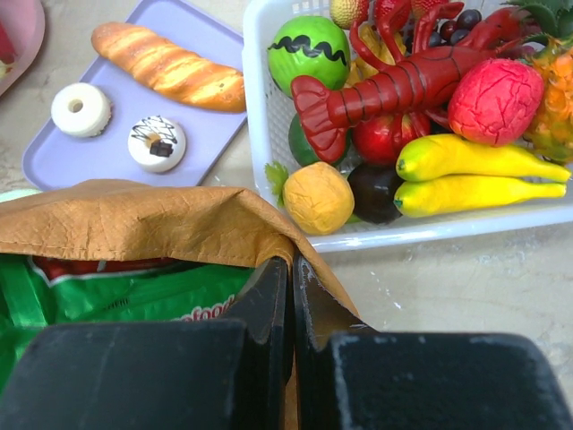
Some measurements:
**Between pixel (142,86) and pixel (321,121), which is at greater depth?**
Pixel (142,86) lies farther out.

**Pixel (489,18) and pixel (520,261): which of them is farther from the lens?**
Probably pixel (520,261).

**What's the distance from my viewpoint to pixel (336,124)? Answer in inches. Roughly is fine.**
Around 12 inches.

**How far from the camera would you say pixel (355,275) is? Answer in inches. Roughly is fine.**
16 inches from the camera.

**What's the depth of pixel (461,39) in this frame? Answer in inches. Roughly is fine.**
Estimated at 14 inches.

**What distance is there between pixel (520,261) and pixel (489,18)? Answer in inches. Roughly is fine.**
approx 10 inches

